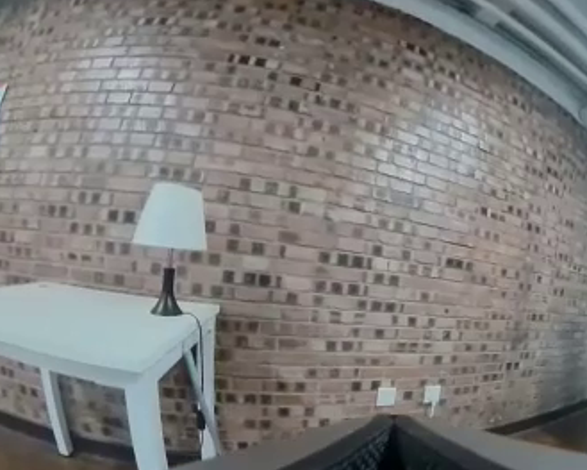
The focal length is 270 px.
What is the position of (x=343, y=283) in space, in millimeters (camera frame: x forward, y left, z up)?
(1099, -201, -199)

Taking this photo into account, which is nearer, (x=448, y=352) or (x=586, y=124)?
(x=448, y=352)

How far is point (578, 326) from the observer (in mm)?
1126

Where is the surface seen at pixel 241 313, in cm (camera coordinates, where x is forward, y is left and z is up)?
(107.5, 21.3, -30.1)

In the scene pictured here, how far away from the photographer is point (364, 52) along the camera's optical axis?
120.7 centimetres

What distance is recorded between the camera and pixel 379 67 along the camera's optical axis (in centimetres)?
120.4

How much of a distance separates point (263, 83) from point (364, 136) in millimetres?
497

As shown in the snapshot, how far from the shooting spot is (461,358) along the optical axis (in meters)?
1.08

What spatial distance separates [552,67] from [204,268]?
2608mm

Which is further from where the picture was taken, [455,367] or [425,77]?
[425,77]

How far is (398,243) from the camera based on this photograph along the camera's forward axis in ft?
3.69

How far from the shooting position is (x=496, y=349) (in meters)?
1.09

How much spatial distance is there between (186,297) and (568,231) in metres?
2.23

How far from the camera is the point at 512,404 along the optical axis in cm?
105.4

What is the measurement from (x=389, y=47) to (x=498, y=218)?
3.539 feet

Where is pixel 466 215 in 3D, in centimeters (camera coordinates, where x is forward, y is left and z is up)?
(115.5, -84.0, 12.7)

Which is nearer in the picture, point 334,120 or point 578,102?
point 334,120

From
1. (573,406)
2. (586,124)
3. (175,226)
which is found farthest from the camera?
(586,124)

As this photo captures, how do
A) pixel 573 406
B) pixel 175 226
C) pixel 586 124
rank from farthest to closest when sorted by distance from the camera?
pixel 586 124, pixel 573 406, pixel 175 226

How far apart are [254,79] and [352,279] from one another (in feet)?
3.15

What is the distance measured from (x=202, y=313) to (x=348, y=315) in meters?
0.57

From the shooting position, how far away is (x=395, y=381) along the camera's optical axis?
1.06m

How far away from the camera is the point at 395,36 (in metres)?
1.23
